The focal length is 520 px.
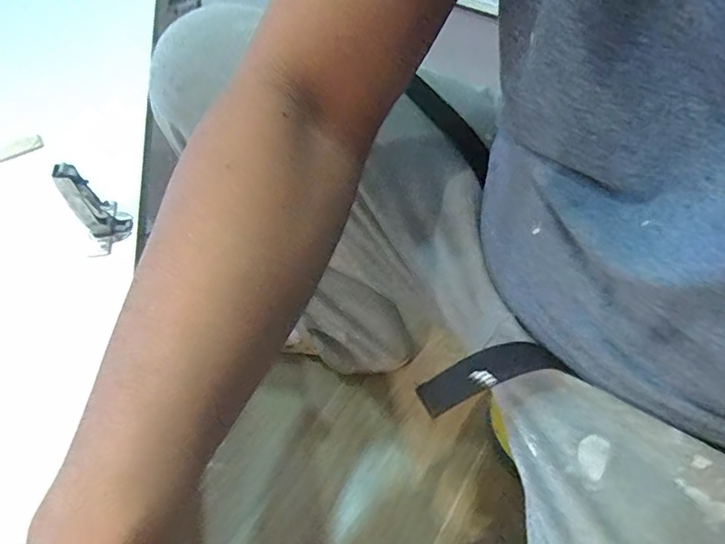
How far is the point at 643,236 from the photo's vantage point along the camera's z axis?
0.799 feet

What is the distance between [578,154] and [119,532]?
0.25 meters

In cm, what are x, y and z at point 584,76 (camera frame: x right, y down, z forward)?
(9.7, -8.6, 23.3)

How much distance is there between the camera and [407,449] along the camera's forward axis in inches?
27.60

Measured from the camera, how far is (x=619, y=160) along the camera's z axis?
0.25 m

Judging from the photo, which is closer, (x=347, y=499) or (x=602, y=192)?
(x=602, y=192)

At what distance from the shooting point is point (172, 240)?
9.05 inches

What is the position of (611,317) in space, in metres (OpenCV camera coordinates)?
(0.130, 0.024, 0.279)

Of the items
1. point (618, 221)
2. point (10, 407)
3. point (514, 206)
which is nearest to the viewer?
point (618, 221)

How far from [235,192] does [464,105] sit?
25.6 centimetres

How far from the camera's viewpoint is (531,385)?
344mm

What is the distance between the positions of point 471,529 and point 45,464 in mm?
666

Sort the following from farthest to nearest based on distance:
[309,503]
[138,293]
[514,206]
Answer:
[309,503] > [514,206] > [138,293]

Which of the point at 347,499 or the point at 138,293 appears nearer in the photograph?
the point at 138,293

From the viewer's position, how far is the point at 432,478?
2.230 ft

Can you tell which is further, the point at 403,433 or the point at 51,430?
the point at 51,430

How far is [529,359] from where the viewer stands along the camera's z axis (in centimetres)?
32.8

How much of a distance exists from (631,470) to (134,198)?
112.3 centimetres

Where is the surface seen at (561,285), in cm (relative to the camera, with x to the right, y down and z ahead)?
(11.0, 0.8, 29.5)

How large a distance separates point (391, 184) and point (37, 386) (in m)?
0.69

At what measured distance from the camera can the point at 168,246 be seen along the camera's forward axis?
0.23m

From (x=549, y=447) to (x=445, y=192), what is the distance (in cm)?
18.9

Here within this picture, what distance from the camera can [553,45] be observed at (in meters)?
0.23
